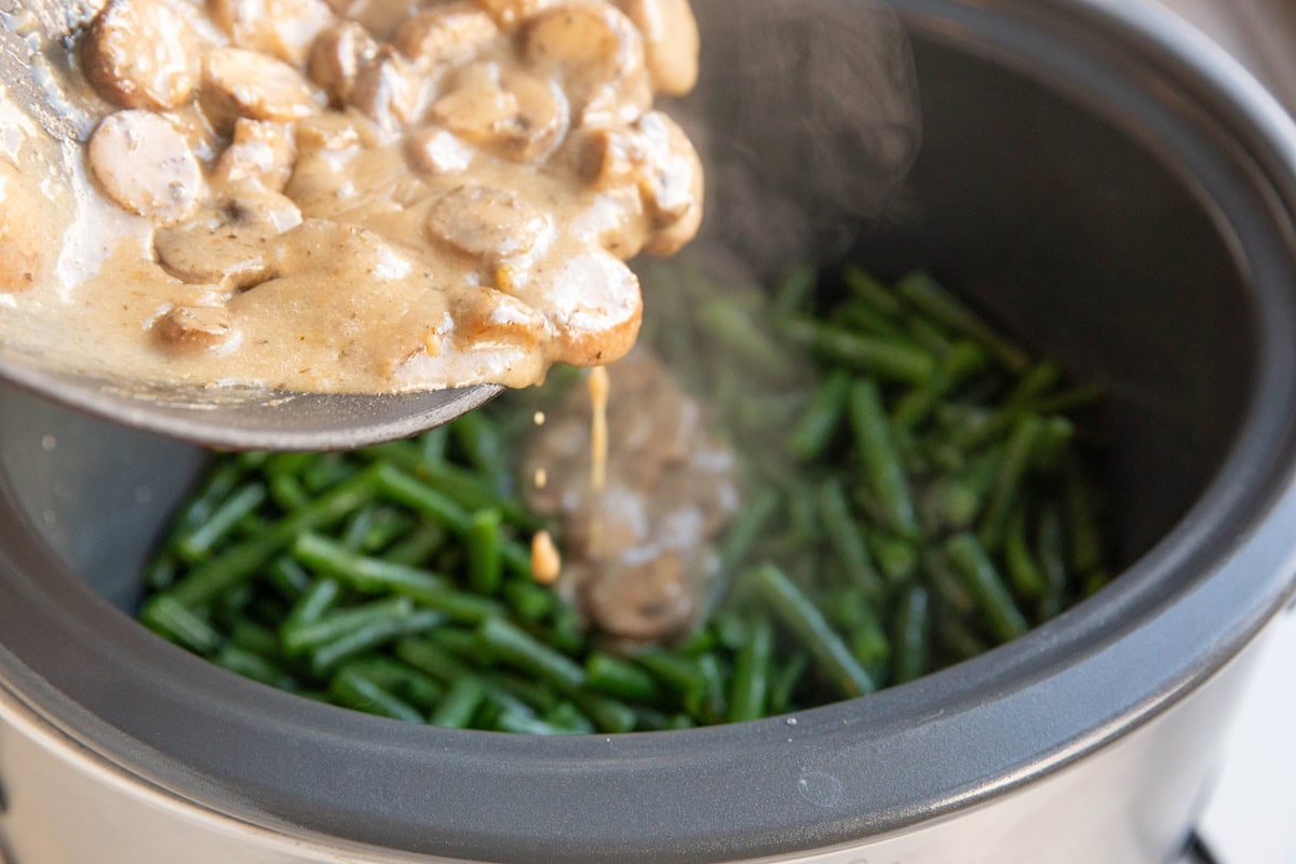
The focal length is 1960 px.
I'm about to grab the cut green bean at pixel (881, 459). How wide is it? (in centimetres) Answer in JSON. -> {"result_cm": 0.9}
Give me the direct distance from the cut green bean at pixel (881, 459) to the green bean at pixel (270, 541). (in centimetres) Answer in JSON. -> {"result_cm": 15.5}
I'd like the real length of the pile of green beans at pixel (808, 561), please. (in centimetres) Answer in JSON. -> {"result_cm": 23.7}
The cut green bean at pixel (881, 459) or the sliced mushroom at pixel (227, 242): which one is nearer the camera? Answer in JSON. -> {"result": "sliced mushroom"}
